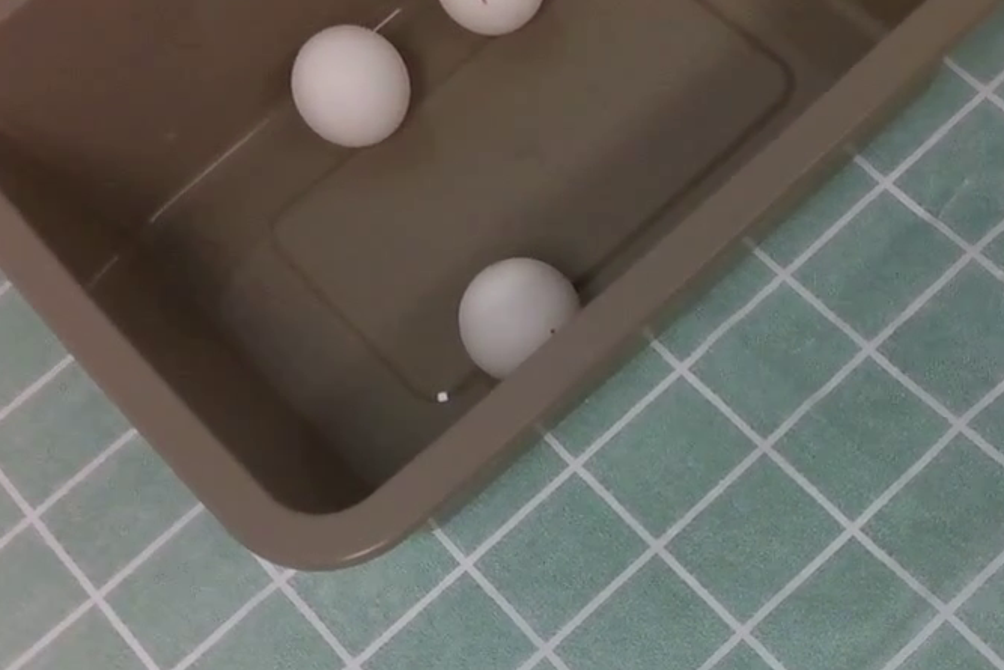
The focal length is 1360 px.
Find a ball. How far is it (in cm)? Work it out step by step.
Location: (351, 73)
Edge pixels: (351, 26), (351, 146)
Size in the image = 146 − 26 = 120 px
True size ≈ 3.9 cm
Distance = focal length × true size / size in the image = 1360 × 3.9 / 120 = 44.2 cm
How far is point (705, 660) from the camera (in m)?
0.412
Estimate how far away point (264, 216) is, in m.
0.477
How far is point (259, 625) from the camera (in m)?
0.435
